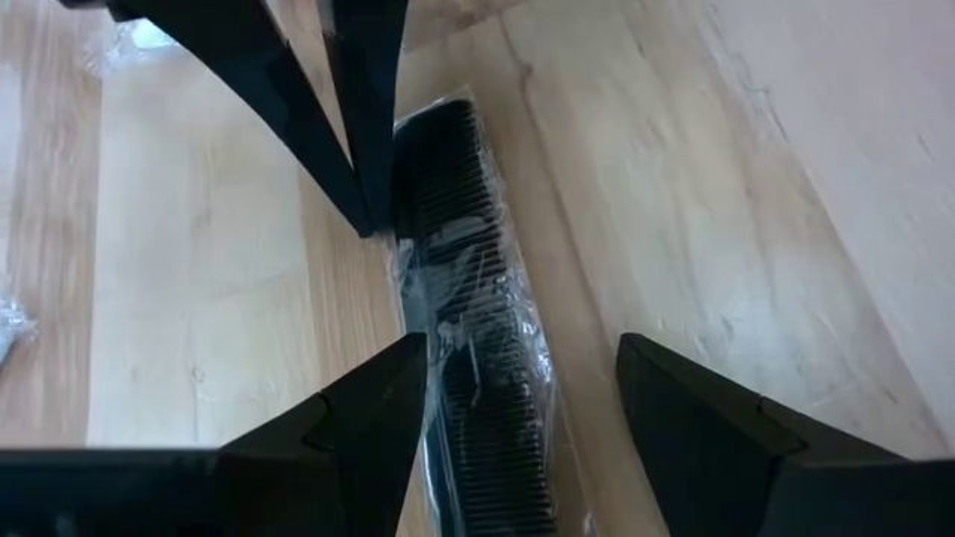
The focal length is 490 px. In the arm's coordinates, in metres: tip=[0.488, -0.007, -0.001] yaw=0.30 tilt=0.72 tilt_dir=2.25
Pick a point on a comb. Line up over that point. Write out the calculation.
Comb: pixel (470, 343)
Where the gripper would land: (530, 355)
Gap right in the image ≈ -0.015 m
Gap up in the image ≈ 0.003 m
Image right, in the arm's axes = (cos(yaw), sin(yaw)) = (cos(0.30), sin(0.30)) = (0.955, 0.296)
Image up, in the arm's axes = (-sin(yaw), cos(yaw)) = (-0.296, 0.955)
Move = gap right · image right + gap up · image up = -0.015 · (0.955, 0.296) + 0.003 · (-0.296, 0.955) = (-0.015, -0.002) m
New position = tip + move = (0.488, -0.007) + (-0.015, -0.002) = (0.473, -0.009) m
Distance to move = √((-0.015)² + (-0.002)²) = 0.015 m
Already lined up (within 0.02 m)? 0.015 < 0.02, so yes
